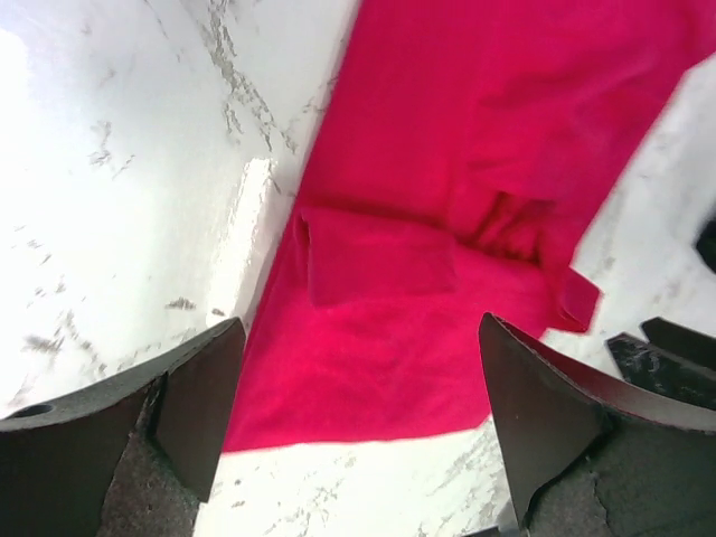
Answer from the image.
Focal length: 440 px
<question>In the direction the fingers point, how far is the red cloth @ 486,122 ahead of the jaws?</question>
<answer>Approximately 14.2 cm.</answer>
<question>Tell me whether the red cloth @ 486,122 is left or right of the end effector.</question>
<answer>Right!</answer>
